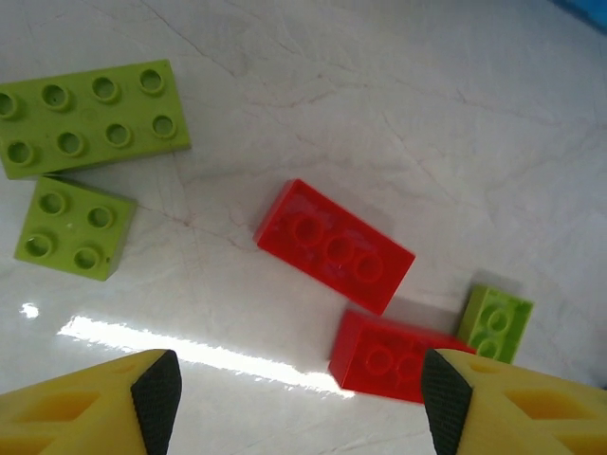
Where along the depth axis is the long green brick at column 90, row 116, counting from the camera? Answer: ~13.1 centimetres
Please determine how far apart the long green brick at column 90, row 116 and the surface at column 245, row 342 are. Answer: ~11.4 centimetres
Give me the direct distance from the surface at column 200, row 389 to the surface at column 365, row 241. Answer: ~10.2 centimetres
Depth reading at the surface at column 365, row 241? Answer: ~15.9 centimetres
the surface at column 176, row 54 further than 26 centimetres from cam Answer: no
In three-dimensional space, how far apart are the surface at column 452, row 227 and the surface at column 286, row 75? Answer: ~11.2 centimetres
Hey, which is nearer the camera, the surface at column 452, row 227 or the surface at column 286, row 75? Answer: the surface at column 286, row 75
